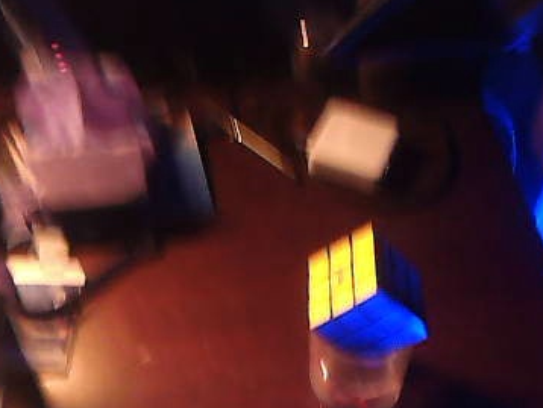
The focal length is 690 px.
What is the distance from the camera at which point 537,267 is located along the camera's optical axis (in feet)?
2.063

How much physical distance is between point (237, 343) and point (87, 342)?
125 mm

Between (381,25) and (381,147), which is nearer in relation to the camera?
(381,25)

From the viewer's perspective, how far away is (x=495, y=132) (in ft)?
2.503

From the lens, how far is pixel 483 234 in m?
0.659

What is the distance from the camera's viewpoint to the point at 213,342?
579mm

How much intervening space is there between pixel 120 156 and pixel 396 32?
1.162ft

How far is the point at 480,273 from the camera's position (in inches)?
24.64

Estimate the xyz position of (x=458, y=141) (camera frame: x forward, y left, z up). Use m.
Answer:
(0.755, -0.206, 0.068)

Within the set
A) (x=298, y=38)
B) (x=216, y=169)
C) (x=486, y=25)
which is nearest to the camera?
(x=486, y=25)

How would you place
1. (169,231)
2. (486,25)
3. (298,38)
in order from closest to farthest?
(486,25)
(169,231)
(298,38)

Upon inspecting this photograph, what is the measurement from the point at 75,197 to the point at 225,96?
23.9cm

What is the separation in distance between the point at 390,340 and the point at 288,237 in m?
0.220

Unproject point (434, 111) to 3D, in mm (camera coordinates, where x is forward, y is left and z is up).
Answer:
(790, -187, 106)

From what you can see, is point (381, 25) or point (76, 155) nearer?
point (381, 25)

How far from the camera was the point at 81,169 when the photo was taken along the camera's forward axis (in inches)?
24.58

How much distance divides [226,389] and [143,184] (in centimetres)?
21.3

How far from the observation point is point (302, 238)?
0.659 metres

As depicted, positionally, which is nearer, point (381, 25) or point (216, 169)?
point (381, 25)

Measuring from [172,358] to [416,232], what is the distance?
0.262m

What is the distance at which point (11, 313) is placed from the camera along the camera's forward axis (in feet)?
1.952

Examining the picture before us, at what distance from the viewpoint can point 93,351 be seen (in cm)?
57.5

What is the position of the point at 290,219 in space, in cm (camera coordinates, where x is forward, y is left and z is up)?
(67.7, -1.9, -1.5)
